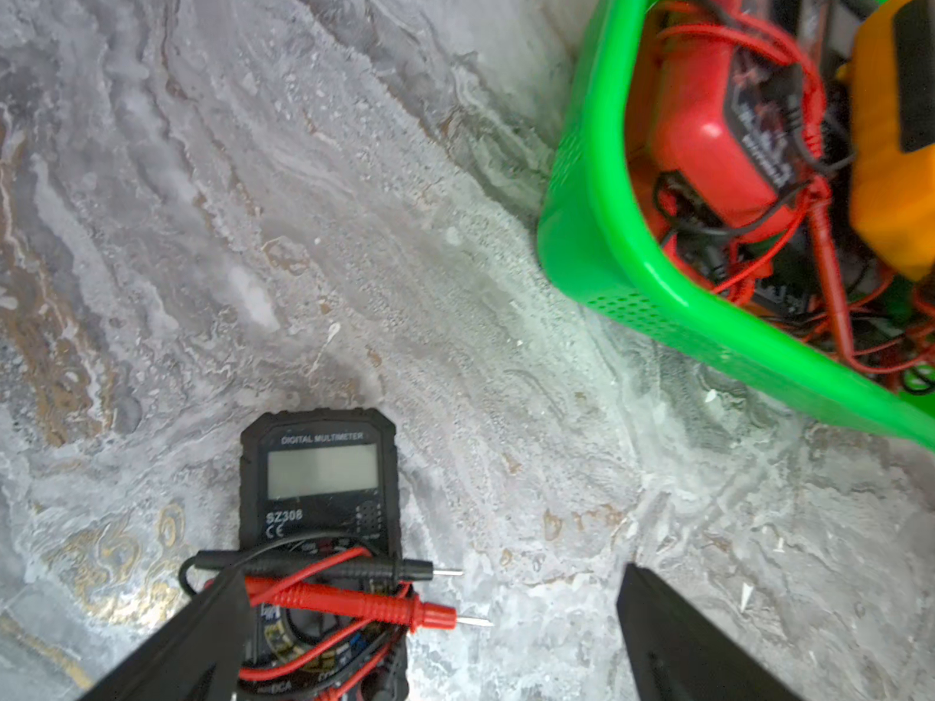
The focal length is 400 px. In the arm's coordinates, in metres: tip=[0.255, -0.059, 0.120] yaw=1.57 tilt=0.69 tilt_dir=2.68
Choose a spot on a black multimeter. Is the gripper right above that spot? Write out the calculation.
Black multimeter: at (320, 485)
Going straight down, the gripper lands at: (370, 513)
Offset right in the picture ≈ -0.021 m
Offset up in the picture ≈ 0.013 m
Picture right, in the arm's axes = (cos(yaw), sin(yaw)) = (cos(1.57), sin(1.57)) = (0.001, 1.000)
Picture up, in the arm's axes = (-sin(yaw), cos(yaw)) = (-1.000, 0.001)
Move = offset right × picture right + offset up × picture up = -0.021 × (0.001, 1.000) + 0.013 × (-1.000, 0.001) = (-0.013, -0.021) m
New position = tip + move = (0.255, -0.059) + (-0.013, -0.021) = (0.242, -0.080) m
Length of the move = √((-0.013)² + (-0.021)²) = 0.025 m
Lined up (within 0.02 m)? 0.025 ≥ 0.02, so no
